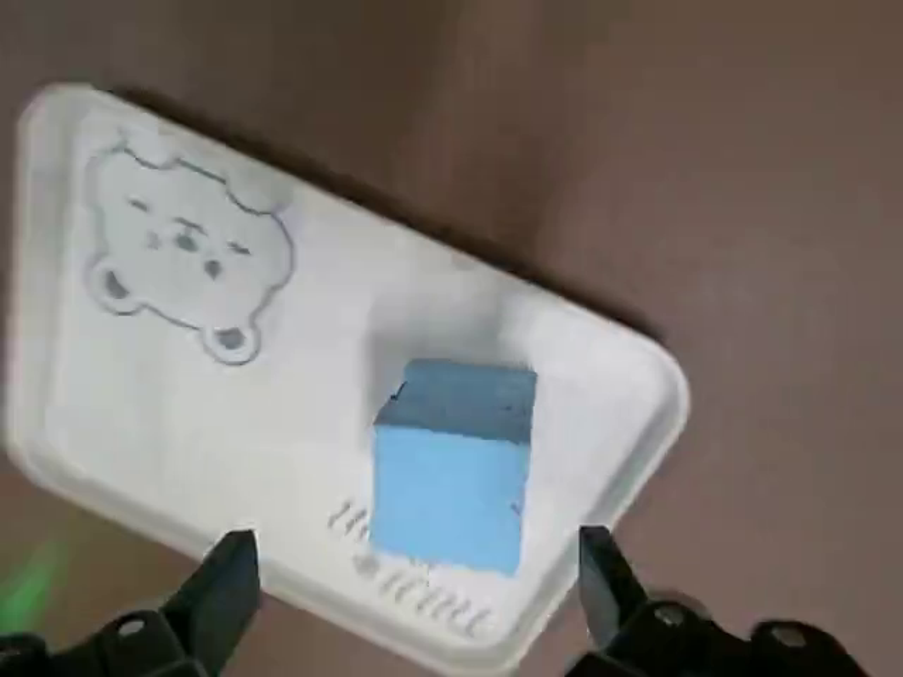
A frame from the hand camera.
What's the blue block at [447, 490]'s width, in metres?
roughly 0.059 m
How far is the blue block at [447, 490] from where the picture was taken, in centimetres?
roughly 21.0 cm
